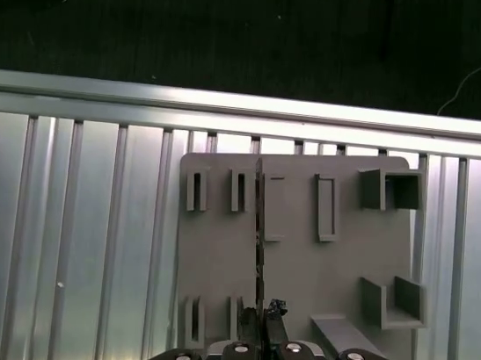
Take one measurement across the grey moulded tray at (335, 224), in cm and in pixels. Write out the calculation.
Actual span ≈ 20.6 cm
Opposite edges: (177, 256), (409, 260)
Span in pixels = √((409 - 177)² + (260 - 256)²) = 232 px
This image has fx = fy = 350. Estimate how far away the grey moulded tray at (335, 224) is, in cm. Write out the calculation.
Depth = focal length · actual span / span in pixels = 350 · 20.6 / 232 = 31.1 cm
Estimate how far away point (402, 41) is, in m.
1.203
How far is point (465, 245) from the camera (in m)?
0.323
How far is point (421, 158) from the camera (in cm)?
32.8
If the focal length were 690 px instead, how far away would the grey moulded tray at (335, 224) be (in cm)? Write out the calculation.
Depth = focal length · actual span / span in pixels = 690 · 20.6 / 232 = 61.3 cm
